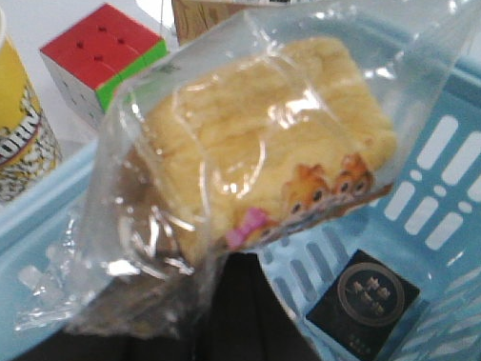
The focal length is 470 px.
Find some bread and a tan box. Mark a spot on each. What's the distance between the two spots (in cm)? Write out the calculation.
Bread: at (276, 140), depth ≈ 10.5 cm
Tan box: at (200, 7), depth ≈ 49.0 cm
Gap in the image plane ≈ 17.1 cm
Depth gap = 49.0 - 10.5 = 38.5 cm
Distance = √(gap in the image plane² + depth gap²) = √(17.1² + 38.5²) = 42.1 cm
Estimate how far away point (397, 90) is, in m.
0.154
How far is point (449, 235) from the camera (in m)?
0.350
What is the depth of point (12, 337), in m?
0.254
